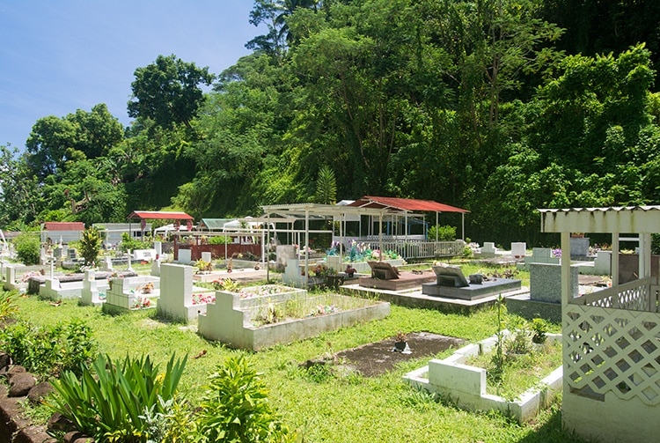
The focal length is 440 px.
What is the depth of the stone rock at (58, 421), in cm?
380.6
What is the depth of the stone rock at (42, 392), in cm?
458.8
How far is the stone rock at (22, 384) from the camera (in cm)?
480.1
